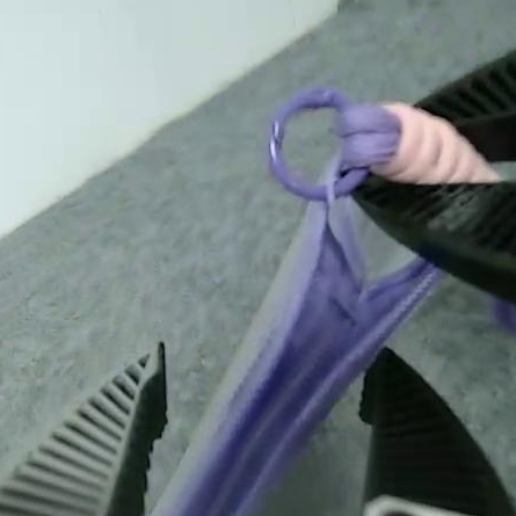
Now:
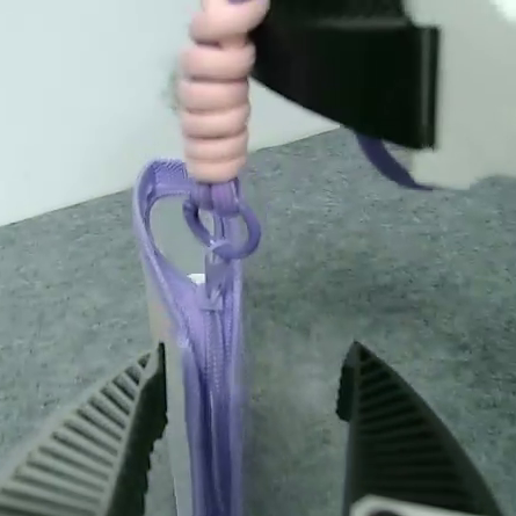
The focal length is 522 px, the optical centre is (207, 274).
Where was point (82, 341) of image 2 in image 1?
[28, 404]
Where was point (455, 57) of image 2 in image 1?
out of view
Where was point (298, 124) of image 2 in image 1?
[199, 83]
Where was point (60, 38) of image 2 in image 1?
out of view
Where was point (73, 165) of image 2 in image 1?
out of view
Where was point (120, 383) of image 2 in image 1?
on the gripper
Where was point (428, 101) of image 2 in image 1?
moved
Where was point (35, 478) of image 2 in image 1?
on the gripper
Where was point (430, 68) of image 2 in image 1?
moved
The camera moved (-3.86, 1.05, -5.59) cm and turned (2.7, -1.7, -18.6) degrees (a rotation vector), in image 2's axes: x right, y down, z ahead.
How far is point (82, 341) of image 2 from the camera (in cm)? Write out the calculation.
Same point in image 1: (28, 404)
Lens distortion: small
With the camera's turn undone = (28, 404) rotated by (-2.7, 1.7, 18.6) degrees = (7, 367)
Parallax in x = 7 - 82 = -75 px
Pixels from centre = 7 - 207 = -200 px
Depth = (focal length × move right - pixels from centre × move ahead) / parallax = (522 × (-3.86) - (-200) × (-5.59)) / (-75) = (-2014.92 - 1118) / (-75) = -3132.92 / (-75) = 41.8 cm
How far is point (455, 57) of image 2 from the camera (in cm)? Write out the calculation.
Same point in image 1: out of view, so can't triangulate
Depth by eye ≈ 7.9 cm
